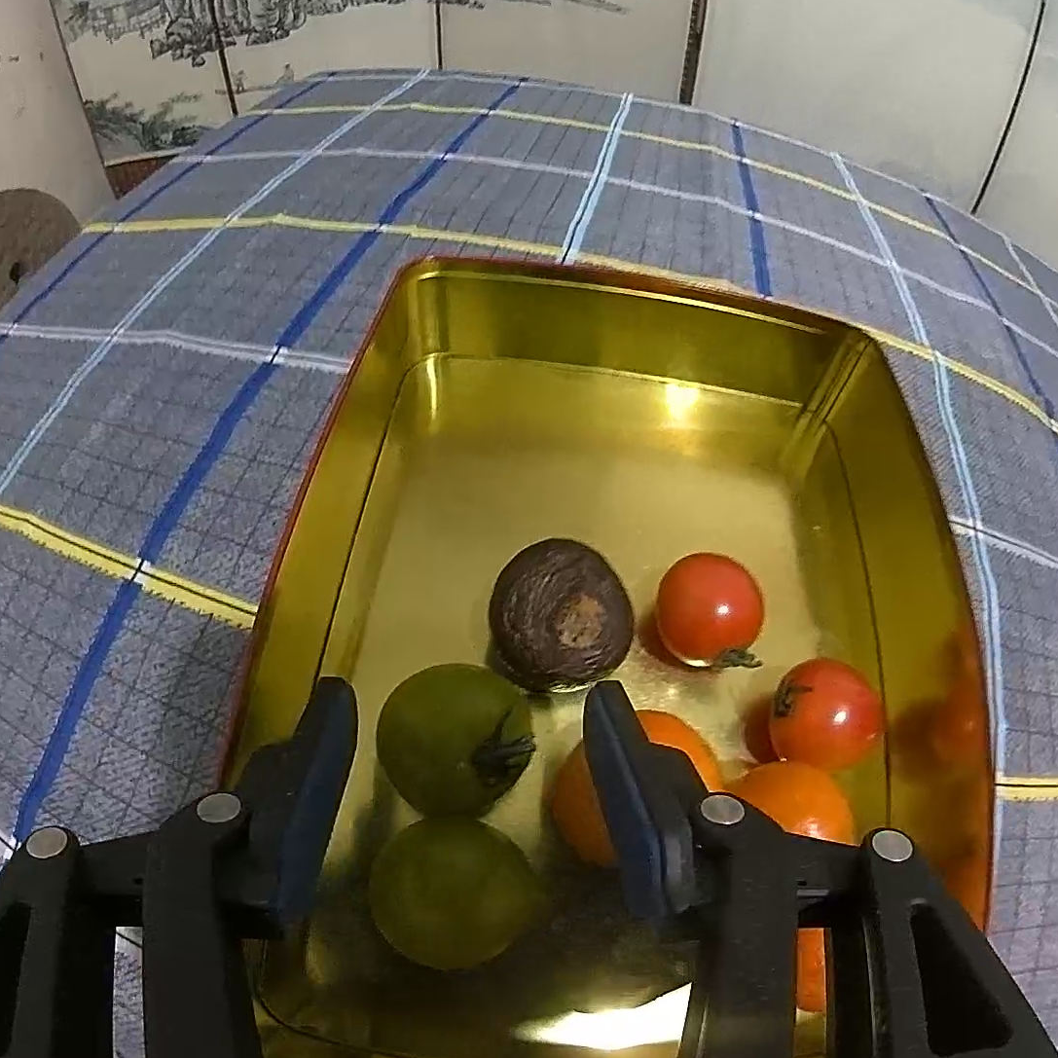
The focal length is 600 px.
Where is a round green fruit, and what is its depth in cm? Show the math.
Pixel: (456, 732)
Edge pixels: (376, 739), (532, 739)
Apparent span = 532 - 376 = 156 px
True span ≈ 3.5 cm
Depth = focal length * true span / apparent span = 600 * 3.5 / 156 = 13.5 cm
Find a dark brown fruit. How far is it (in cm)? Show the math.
Pixel: (559, 605)
Edge pixels: (548, 539), (572, 687)
Apparent span = sqrt((572 - 548)^2 + (687 - 539)^2) = 150 px
True span ≈ 3.8 cm
Depth = focal length * true span / apparent span = 600 * 3.8 / 150 = 15.2 cm
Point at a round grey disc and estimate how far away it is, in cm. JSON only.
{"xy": [7, 236], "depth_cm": 97.4}
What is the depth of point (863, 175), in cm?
37.9
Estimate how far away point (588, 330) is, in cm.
20.6
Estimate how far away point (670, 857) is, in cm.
6.8
